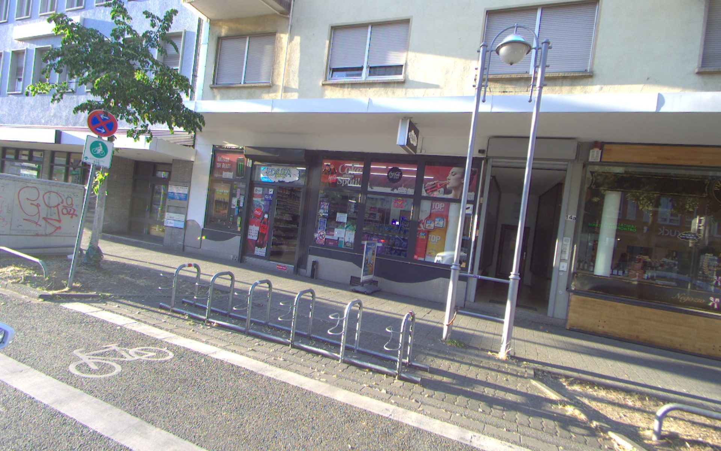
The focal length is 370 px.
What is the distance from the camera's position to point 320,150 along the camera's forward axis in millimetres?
9836

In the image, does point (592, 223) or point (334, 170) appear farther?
point (592, 223)

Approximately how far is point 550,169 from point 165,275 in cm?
832

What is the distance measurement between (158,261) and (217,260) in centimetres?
161

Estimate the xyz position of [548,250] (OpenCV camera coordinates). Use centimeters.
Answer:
(524, 39, 1044)

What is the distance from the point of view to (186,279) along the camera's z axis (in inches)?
301

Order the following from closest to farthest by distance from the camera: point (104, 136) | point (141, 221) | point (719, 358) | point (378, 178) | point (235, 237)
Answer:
point (104, 136) → point (719, 358) → point (378, 178) → point (235, 237) → point (141, 221)

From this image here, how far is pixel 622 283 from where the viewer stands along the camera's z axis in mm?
7072

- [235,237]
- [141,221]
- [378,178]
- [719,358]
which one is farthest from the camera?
[141,221]

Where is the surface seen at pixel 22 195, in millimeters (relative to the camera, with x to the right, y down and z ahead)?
(-7201, -805, 7856)

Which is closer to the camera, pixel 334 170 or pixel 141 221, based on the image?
pixel 334 170

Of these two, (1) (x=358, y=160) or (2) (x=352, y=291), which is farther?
(1) (x=358, y=160)

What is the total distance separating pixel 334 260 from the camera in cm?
959

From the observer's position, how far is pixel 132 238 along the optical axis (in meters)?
13.2

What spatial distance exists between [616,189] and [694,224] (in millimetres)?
10772

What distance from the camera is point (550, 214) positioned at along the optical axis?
1068cm

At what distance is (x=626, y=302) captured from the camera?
275 inches

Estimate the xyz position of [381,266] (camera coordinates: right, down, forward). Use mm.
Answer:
(470, 725, 9094)

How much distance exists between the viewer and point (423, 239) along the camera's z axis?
8765 millimetres

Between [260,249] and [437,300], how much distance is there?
5176mm

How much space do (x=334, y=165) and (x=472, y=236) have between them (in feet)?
12.8

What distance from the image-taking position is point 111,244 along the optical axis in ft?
37.2

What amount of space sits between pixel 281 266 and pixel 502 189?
750 cm
